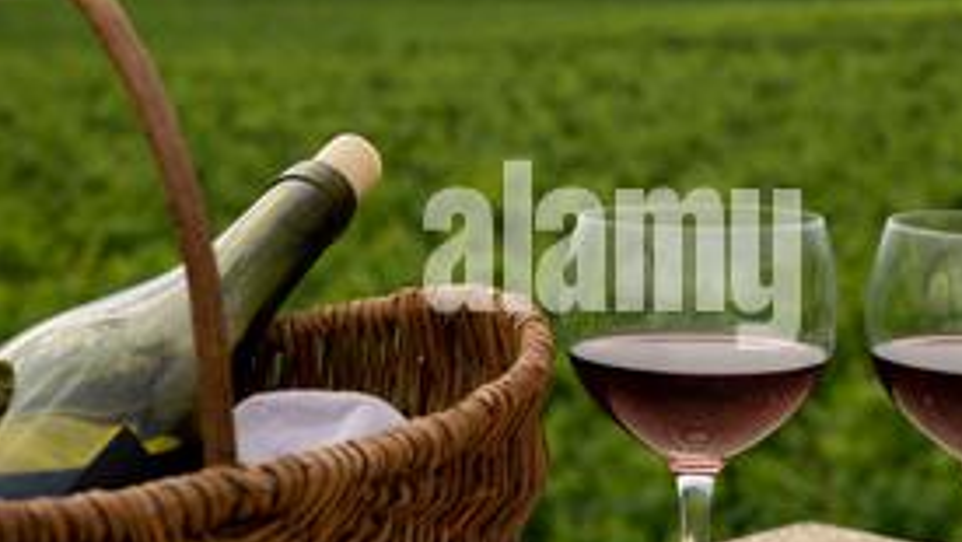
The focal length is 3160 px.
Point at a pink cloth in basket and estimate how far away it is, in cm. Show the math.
Position in the image: (306, 421)
Endpoints: (236, 428), (397, 410)
Apparent span = √((397 - 236)² + (428 - 410)²) = 162 px
Physical span ≈ 5.0 cm
Depth = focal length × physical span / apparent span = 3160 × 5.0 / 162 = 97.5 cm
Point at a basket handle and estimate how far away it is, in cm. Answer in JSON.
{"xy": [159, 148], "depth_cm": 87.8}
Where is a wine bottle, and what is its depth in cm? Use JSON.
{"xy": [120, 361], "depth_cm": 100.4}
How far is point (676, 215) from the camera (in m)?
1.00
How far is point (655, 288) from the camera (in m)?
1.01
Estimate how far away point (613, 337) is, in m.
1.02
